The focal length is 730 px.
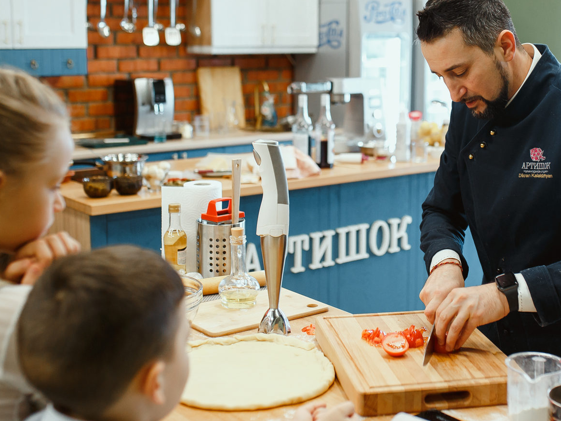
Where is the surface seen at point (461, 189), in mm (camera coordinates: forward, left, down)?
(1927, -485, -57)

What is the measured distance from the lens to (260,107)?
5616mm

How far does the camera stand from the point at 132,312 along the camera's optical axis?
30.2 inches

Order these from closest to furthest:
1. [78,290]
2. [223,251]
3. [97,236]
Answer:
1. [78,290]
2. [223,251]
3. [97,236]

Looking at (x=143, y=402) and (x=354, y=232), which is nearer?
(x=143, y=402)

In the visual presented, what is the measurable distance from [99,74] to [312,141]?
215 cm

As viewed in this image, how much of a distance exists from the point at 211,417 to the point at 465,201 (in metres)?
0.99

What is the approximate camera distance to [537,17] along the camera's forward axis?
598cm

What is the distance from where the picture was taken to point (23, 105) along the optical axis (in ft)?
2.92

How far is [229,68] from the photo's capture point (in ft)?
18.5

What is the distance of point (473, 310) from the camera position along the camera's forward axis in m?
1.40

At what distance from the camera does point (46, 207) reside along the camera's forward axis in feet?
3.08

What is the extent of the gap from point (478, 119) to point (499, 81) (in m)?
0.18

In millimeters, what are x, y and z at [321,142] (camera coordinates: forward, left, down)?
(3613, -203, -341)

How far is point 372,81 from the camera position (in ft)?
13.6

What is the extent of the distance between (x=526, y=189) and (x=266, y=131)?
383cm

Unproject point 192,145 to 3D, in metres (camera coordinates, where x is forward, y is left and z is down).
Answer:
(4.83, 0.58, -0.43)

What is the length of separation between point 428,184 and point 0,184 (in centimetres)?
320

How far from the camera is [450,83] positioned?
5.66 ft

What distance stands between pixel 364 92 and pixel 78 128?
209 cm

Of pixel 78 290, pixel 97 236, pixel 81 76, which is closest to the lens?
pixel 78 290

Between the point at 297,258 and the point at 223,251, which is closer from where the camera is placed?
the point at 223,251
